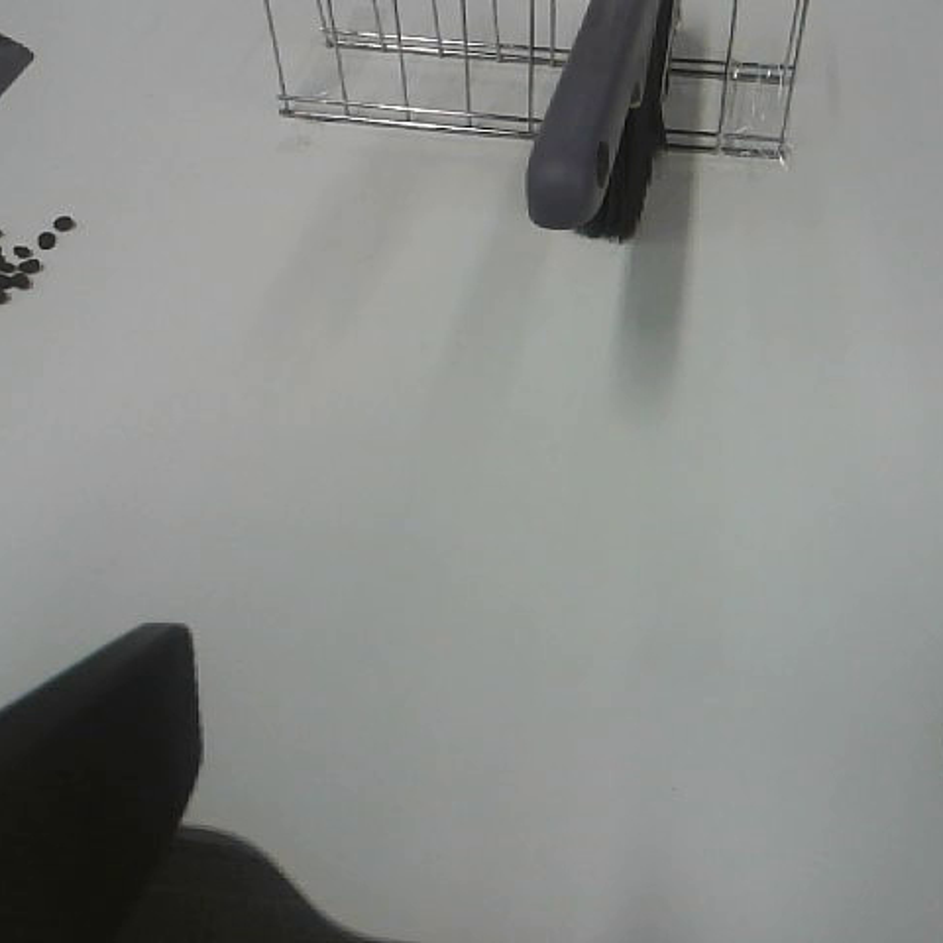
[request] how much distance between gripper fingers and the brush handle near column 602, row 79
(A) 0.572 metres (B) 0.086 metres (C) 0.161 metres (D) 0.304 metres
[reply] D
